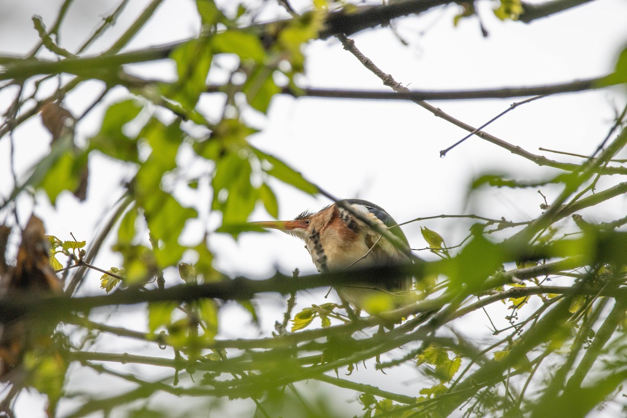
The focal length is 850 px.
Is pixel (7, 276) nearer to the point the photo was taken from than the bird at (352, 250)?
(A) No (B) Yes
(B)
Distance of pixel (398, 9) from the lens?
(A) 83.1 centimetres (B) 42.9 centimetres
(B)
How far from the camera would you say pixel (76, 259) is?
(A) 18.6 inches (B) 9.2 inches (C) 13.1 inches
(A)
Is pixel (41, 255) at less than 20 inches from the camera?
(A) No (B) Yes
(B)
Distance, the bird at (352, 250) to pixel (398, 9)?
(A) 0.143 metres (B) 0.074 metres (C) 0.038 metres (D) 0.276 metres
(D)
